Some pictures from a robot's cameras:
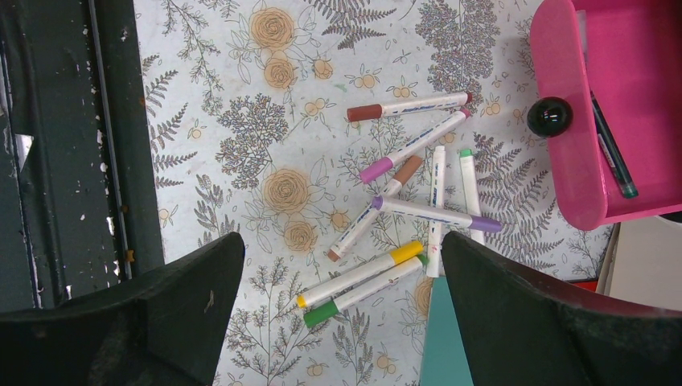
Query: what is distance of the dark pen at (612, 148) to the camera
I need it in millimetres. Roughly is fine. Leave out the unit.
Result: 278
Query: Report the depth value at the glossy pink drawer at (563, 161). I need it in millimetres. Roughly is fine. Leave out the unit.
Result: 272
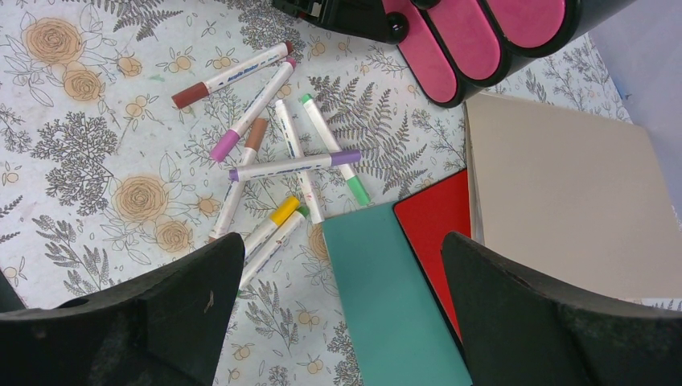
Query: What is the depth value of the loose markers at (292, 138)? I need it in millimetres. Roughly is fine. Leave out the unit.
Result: 329
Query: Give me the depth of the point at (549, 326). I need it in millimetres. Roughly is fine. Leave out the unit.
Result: 71
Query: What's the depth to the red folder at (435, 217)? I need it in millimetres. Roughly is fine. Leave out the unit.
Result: 367
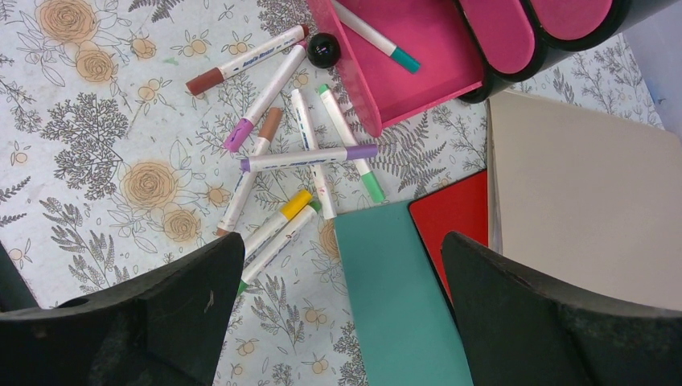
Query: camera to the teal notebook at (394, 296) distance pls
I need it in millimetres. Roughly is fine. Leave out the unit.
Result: 335
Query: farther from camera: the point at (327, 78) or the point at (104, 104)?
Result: point at (327, 78)
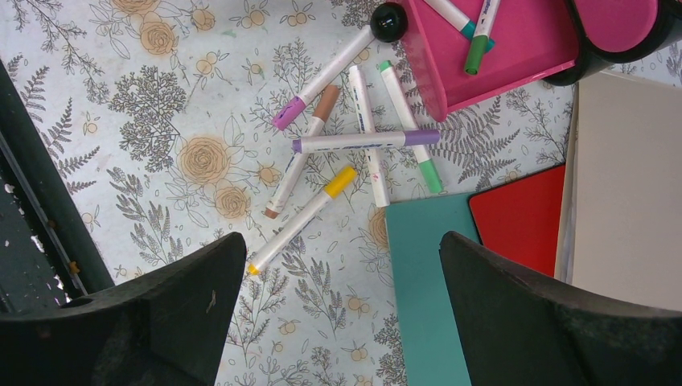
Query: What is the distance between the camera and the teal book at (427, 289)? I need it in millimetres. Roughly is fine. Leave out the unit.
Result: 315
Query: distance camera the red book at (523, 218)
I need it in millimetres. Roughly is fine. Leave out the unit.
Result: 317
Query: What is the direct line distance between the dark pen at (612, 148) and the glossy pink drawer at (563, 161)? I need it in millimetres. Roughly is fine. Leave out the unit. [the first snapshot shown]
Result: 47
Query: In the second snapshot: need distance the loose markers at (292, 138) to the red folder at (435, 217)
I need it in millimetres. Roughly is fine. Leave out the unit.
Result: 168
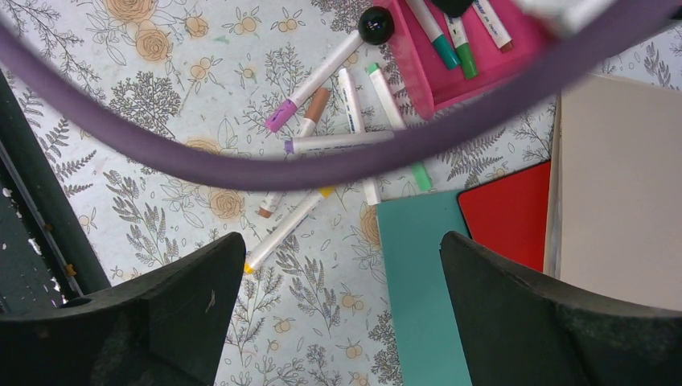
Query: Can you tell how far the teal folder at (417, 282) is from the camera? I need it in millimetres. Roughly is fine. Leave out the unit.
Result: 321
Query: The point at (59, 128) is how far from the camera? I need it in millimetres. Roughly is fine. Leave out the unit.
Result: 283
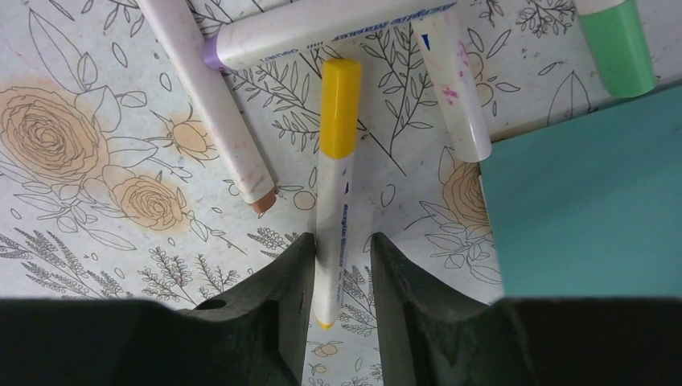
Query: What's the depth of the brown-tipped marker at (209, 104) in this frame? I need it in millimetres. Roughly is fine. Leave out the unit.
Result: 110
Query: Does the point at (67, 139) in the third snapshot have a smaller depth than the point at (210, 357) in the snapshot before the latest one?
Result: No
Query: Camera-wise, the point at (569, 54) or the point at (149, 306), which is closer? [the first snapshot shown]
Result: point at (149, 306)
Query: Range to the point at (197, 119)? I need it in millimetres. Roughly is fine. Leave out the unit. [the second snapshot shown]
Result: 314
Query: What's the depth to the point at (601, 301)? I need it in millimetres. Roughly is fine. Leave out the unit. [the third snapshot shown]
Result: 75
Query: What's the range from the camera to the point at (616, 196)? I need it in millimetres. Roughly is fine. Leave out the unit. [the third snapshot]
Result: 399
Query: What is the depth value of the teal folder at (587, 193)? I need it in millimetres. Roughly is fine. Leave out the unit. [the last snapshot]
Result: 133
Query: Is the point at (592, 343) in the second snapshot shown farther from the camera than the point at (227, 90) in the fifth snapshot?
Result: No
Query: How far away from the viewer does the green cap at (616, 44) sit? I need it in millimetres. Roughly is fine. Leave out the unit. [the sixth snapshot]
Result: 100
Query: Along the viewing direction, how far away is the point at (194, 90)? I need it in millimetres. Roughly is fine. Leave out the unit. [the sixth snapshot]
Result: 107
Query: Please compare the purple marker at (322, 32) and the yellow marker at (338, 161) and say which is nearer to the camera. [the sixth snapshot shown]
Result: purple marker
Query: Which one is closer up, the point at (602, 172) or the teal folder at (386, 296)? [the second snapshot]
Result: teal folder at (386, 296)
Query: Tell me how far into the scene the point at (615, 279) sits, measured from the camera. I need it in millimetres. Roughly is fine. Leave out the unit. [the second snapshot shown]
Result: 390
